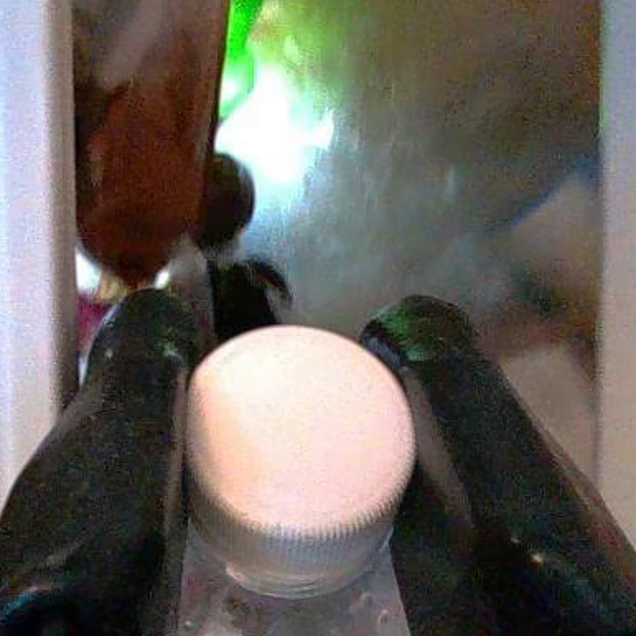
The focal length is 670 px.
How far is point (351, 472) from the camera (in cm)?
7.1
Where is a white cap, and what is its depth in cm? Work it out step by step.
Pixel: (297, 420)
Edge pixels: (301, 327), (301, 595)
Size in the image = 595 - 327 = 268 px
Real size ≈ 3.1 cm
Distance = focal length * real size / size in the image = 670 * 3.1 / 268 = 7.8 cm
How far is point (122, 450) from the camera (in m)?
0.063
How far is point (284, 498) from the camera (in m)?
0.070
